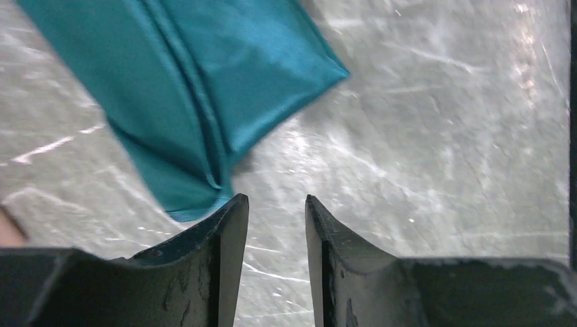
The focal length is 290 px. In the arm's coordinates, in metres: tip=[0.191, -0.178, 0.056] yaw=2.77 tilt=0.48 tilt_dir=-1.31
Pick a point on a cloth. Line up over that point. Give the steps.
Cloth: at (199, 69)
Going straight down, the gripper lands at: (302, 155)
Gap right in the image: about -0.066 m
Gap up in the image: about 0.051 m
Image right, in the arm's axes = (cos(yaw), sin(yaw)) = (cos(2.77), sin(2.77)) = (-0.932, 0.363)
Image up, in the arm's axes = (-sin(yaw), cos(yaw)) = (-0.363, -0.932)
Move = gap right * image right + gap up * image up = -0.066 * (-0.932, 0.363) + 0.051 * (-0.363, -0.932) = (0.043, -0.071) m
Target = tip + move = (0.191, -0.178) + (0.043, -0.071) = (0.234, -0.249) m
Distance to move = sqrt(0.043^2 + (-0.071)^2) = 0.083 m
Already lined up (within 0.02 m)? 0.083 >= 0.02, so no
